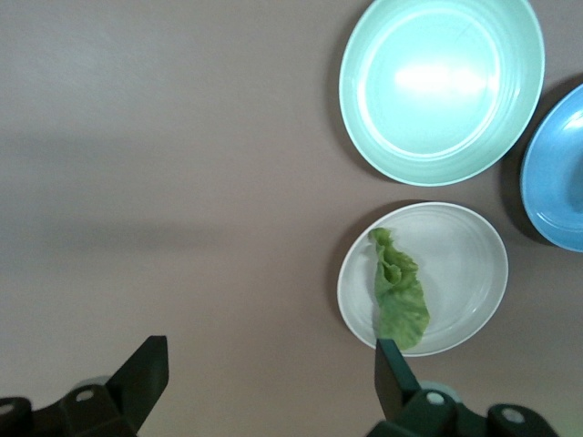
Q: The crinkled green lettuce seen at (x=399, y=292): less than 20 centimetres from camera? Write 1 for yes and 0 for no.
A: 0
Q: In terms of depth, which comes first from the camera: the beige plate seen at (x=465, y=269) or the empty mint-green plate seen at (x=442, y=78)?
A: The empty mint-green plate
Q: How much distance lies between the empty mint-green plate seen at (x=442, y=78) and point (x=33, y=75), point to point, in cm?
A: 40.7 centimetres
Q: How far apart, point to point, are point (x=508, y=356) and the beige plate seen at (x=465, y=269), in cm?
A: 15.8 centimetres
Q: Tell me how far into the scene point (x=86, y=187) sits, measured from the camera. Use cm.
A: 38.2 centimetres
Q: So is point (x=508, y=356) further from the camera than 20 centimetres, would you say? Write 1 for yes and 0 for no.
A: 1
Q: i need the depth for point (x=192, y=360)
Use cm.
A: 45.5 centimetres
